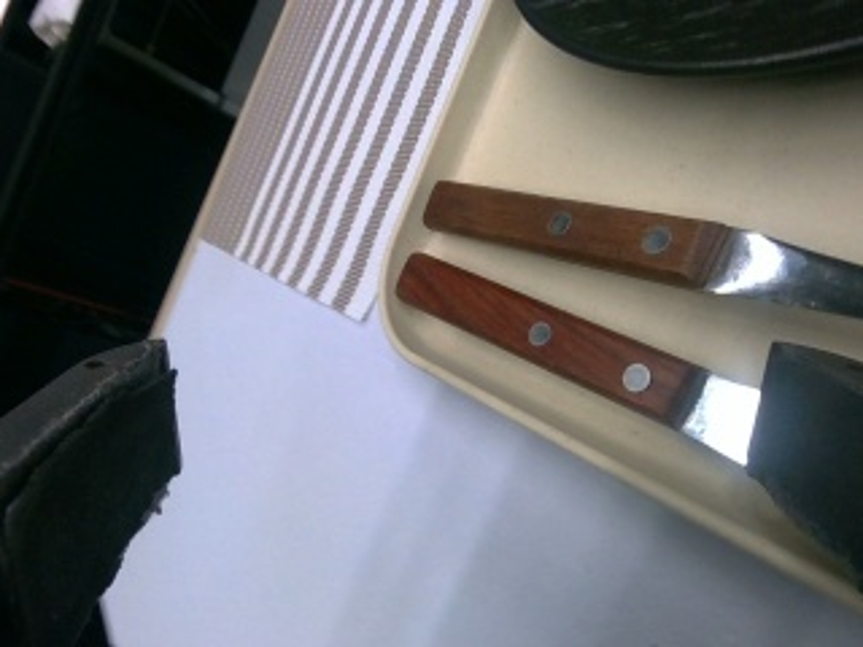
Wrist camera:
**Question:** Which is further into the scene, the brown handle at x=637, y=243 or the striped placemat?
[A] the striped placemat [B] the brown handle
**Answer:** [A] the striped placemat

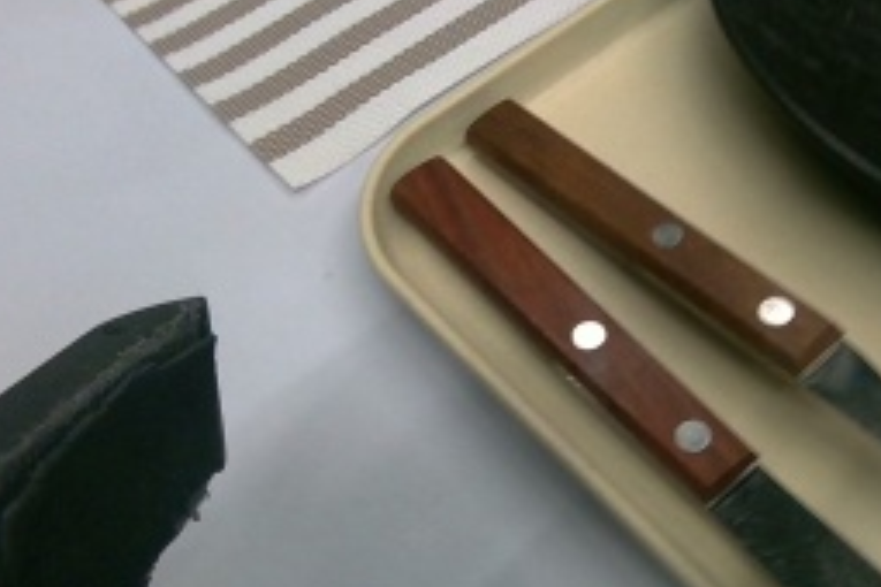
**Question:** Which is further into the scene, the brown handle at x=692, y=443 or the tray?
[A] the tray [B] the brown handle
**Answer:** [A] the tray

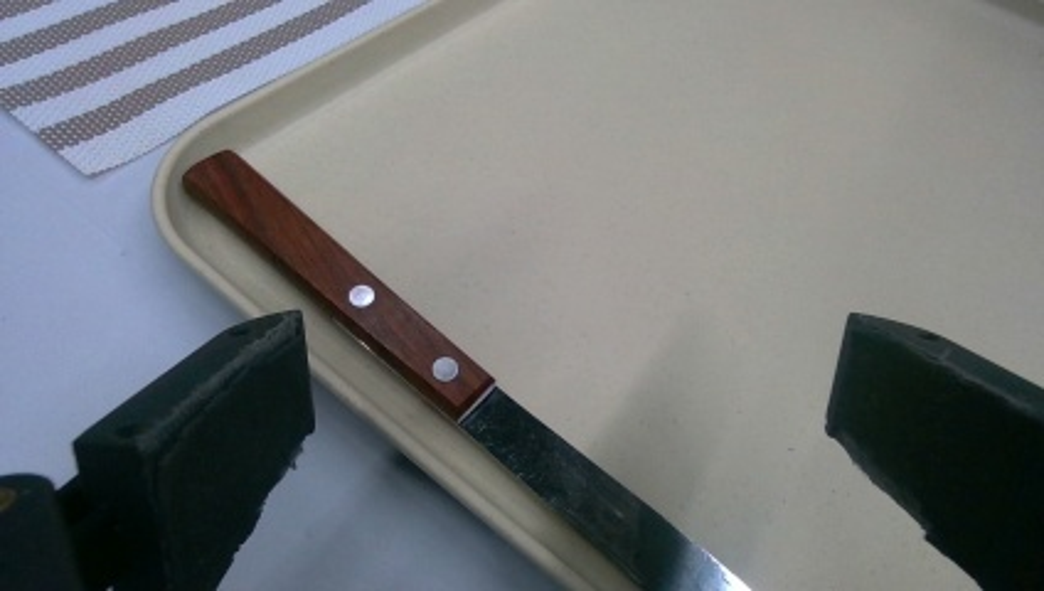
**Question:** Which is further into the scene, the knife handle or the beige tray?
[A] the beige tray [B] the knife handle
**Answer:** [A] the beige tray

